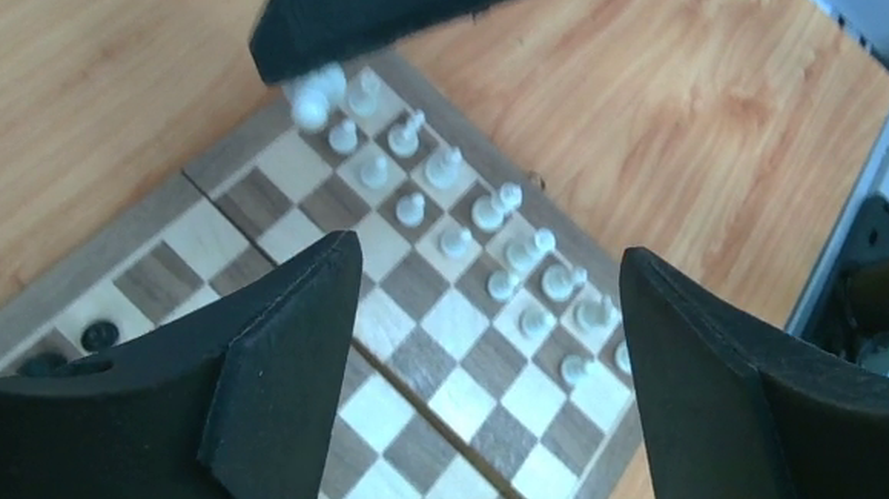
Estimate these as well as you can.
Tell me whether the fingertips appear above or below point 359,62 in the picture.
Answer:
In the picture, the fingertips are below point 359,62.
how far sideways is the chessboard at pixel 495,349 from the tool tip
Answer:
From here, 0.2 centimeters right.
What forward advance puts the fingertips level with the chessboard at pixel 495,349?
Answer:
About 7.9 centimeters along the axis.
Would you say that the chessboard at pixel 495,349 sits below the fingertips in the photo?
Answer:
Yes.
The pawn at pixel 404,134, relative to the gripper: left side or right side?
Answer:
Looks like left.
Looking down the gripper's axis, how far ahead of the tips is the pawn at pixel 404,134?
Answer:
17.5 centimeters from the fingertips.
